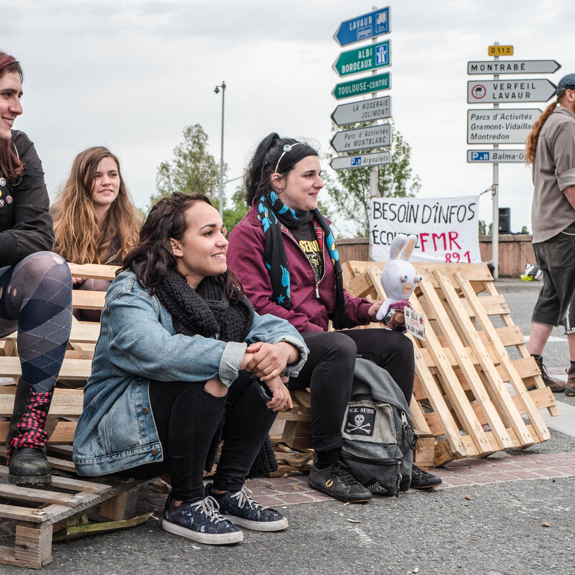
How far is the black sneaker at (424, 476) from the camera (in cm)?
378.1
